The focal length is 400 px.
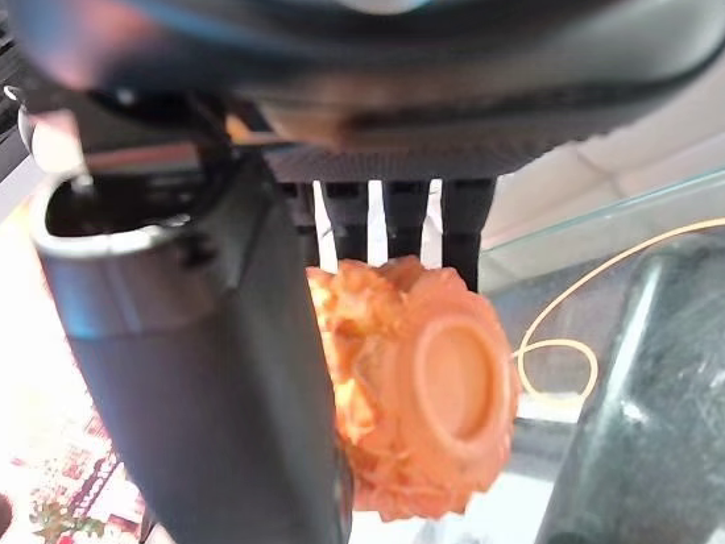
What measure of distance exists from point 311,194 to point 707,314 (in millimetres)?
235

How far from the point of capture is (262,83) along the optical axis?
48 millimetres

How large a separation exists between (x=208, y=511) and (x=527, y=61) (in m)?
0.08

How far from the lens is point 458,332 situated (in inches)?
4.38

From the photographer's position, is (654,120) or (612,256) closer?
(612,256)

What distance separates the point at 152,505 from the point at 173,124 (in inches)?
2.21

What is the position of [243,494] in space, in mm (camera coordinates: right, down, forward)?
(-19, 36, 63)

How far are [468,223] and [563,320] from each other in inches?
9.42

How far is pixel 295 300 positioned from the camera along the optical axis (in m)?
0.06

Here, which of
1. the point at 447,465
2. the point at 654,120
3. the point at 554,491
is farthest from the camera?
the point at 654,120

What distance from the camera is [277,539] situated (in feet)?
0.23

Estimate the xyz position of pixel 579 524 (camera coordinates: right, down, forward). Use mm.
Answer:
(119, 139, 210)

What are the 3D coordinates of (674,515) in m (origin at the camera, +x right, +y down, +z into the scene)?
(0.146, 0.114, 0.177)

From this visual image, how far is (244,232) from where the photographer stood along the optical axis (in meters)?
0.05

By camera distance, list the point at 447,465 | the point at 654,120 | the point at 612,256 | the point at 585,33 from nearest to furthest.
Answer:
the point at 585,33
the point at 447,465
the point at 612,256
the point at 654,120

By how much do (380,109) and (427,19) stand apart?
1.1 centimetres

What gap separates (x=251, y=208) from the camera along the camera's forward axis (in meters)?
0.05

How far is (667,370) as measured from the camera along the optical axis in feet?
0.72

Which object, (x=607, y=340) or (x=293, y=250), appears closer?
(x=293, y=250)

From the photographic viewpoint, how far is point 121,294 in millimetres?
44

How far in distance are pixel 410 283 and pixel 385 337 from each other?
0.060 feet

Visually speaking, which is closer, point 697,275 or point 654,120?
point 697,275

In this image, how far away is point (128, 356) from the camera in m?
0.05
